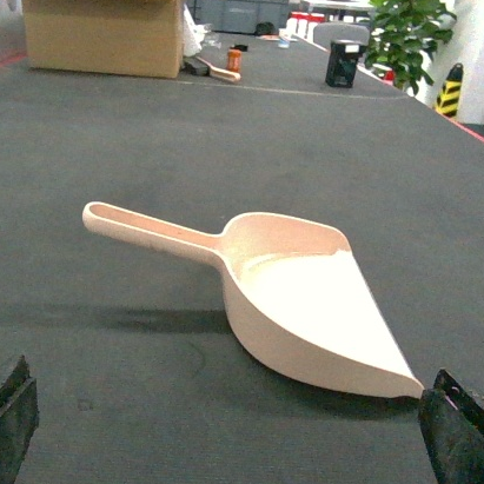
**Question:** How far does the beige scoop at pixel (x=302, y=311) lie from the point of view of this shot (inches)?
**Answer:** Maybe 17.7 in.

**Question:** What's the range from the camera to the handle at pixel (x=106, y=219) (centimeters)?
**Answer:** I'd say 39.1 cm.

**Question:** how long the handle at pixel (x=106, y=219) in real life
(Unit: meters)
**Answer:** That's around 0.119 m.

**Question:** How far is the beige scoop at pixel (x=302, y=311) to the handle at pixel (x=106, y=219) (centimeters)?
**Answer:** Best guess: 20.2 cm.

